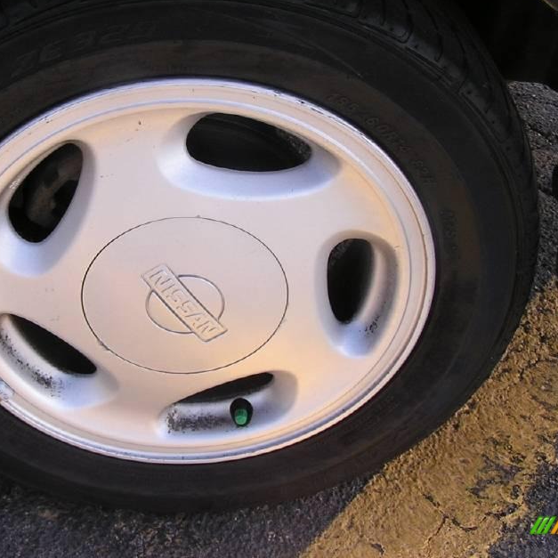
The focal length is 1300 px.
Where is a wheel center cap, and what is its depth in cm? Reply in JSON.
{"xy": [183, 295], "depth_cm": 106.4}
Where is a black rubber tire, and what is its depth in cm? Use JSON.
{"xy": [163, 31], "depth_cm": 96.5}
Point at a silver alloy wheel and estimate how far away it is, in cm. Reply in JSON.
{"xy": [186, 276], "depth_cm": 105.9}
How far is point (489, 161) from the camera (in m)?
1.014
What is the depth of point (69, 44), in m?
0.966
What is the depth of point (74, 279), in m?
1.059
